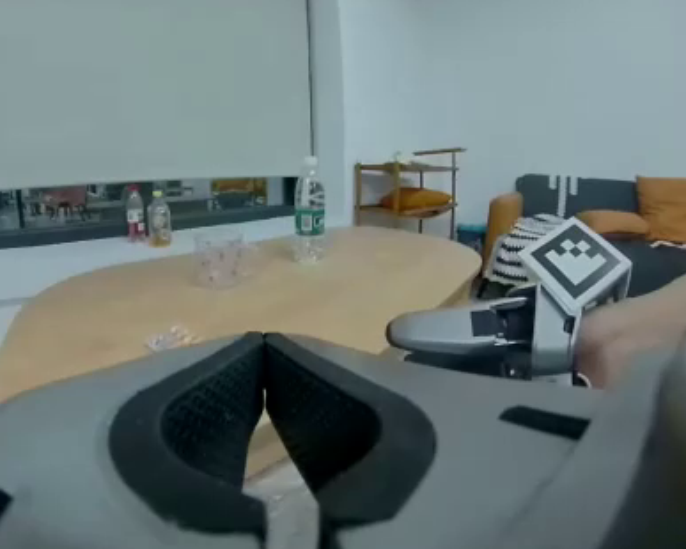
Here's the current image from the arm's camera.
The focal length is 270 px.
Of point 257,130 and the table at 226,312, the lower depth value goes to the table at 226,312.
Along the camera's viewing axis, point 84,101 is 50.1 centimeters out.
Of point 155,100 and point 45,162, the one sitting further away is point 155,100.
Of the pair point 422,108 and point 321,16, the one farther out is point 422,108.
